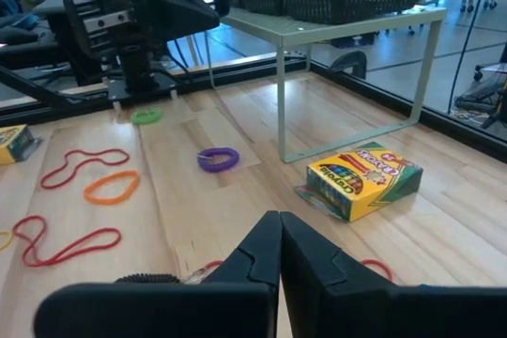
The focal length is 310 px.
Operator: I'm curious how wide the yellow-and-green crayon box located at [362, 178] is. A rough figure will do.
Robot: 4 in
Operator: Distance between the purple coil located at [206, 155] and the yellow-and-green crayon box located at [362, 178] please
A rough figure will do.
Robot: 8 in
